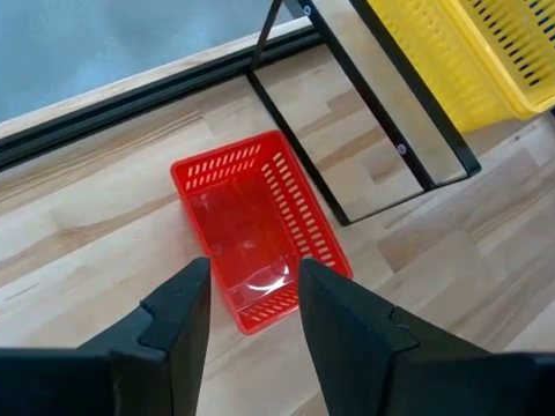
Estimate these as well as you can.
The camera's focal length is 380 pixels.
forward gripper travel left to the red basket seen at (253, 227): 25.3 cm
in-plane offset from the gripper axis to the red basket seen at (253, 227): right by 1.6 cm, then down by 8.8 cm
